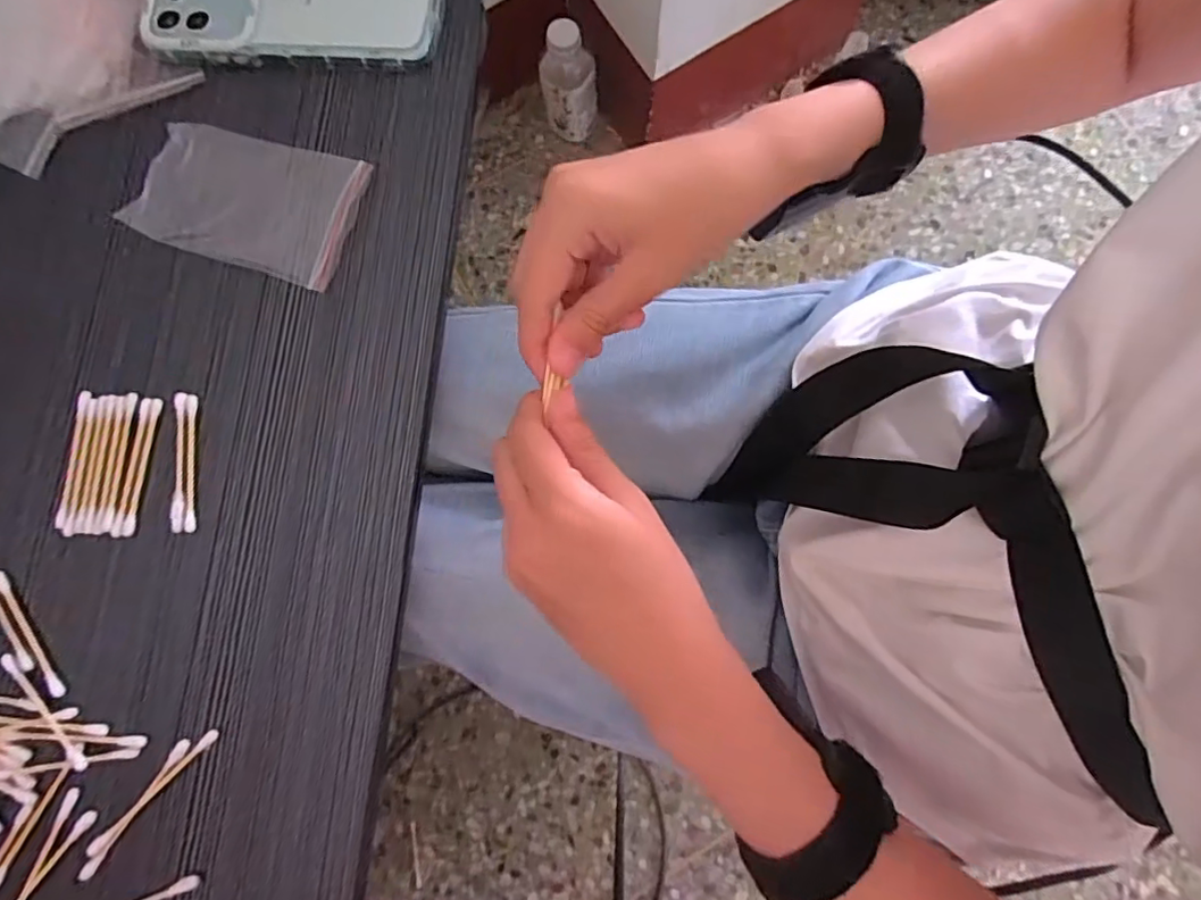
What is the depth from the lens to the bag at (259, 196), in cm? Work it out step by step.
Edge pixels: (149, 166), (352, 228)
Real size across the line of sight: about 11.7 cm
Size in the image = sqrt((352 - 149)^2 + (228 - 166)^2) = 212 px
Focal length: about 640 px
Depth = focal length * real size / size in the image = 640 * 11.7 / 212 = 35.3 cm
